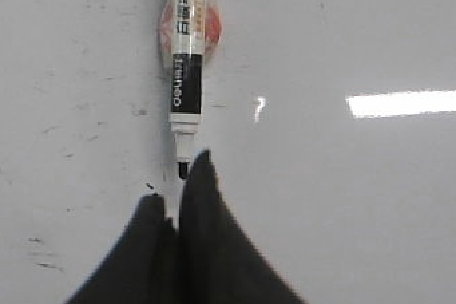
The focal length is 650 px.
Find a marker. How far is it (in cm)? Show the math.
Pixel: (190, 27)
Opposite edges: (161, 31), (219, 31)
Apparent size = 219 - 161 = 58 px
Real size ~ 2.9 cm
Distance = focal length * real size / apparent size = 650 * 2.9 / 58 = 32.5 cm
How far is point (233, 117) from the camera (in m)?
0.327
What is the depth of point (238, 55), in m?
0.330
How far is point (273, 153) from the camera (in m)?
0.325
